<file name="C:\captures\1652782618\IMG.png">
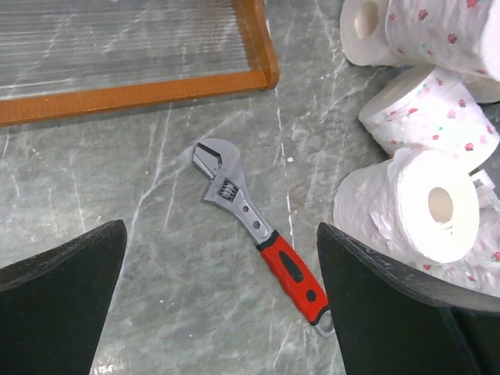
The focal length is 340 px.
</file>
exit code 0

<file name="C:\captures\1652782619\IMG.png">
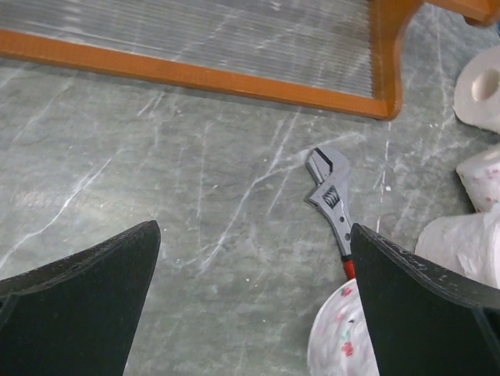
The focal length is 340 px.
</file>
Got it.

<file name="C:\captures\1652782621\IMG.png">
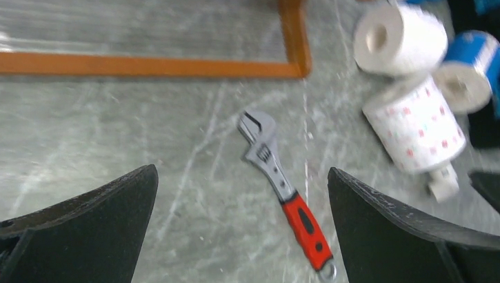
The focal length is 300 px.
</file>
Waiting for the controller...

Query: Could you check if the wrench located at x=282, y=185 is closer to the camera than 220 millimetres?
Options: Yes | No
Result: No
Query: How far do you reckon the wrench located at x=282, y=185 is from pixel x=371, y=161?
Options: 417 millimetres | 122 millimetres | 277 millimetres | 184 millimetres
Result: 184 millimetres
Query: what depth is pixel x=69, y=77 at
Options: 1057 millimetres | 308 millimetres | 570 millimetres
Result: 308 millimetres
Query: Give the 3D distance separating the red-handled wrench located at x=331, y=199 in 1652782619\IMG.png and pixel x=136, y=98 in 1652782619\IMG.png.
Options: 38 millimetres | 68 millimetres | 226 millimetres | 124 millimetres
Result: 226 millimetres
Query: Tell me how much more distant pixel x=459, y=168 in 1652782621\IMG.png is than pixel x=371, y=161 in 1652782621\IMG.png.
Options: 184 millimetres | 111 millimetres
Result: 111 millimetres
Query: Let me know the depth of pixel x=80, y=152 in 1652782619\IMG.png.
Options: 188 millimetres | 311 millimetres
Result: 311 millimetres
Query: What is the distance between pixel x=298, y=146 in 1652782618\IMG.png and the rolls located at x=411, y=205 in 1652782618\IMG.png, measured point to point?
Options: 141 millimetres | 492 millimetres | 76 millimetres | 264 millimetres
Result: 141 millimetres
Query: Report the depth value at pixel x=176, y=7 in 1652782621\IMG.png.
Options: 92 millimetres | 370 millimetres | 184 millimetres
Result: 370 millimetres
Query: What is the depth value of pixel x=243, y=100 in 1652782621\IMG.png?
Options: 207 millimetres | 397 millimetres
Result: 397 millimetres
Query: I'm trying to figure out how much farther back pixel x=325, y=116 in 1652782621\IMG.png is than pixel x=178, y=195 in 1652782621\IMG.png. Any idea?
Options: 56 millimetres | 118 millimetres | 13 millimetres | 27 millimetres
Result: 118 millimetres
